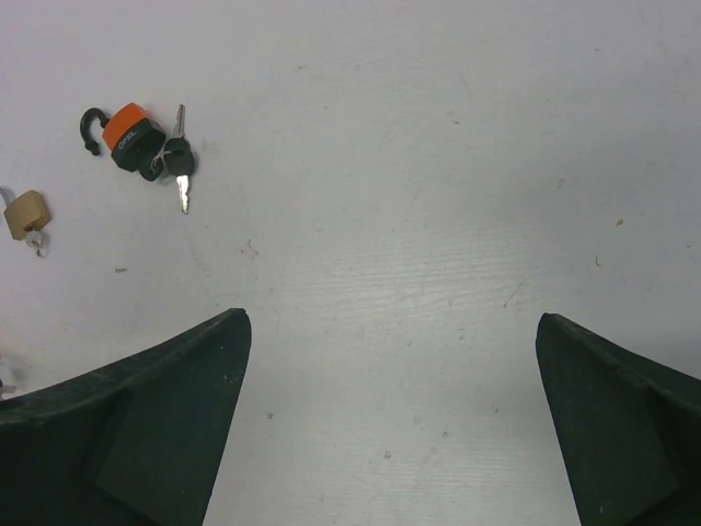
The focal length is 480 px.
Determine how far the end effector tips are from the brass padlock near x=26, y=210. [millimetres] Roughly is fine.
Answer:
441 millimetres.
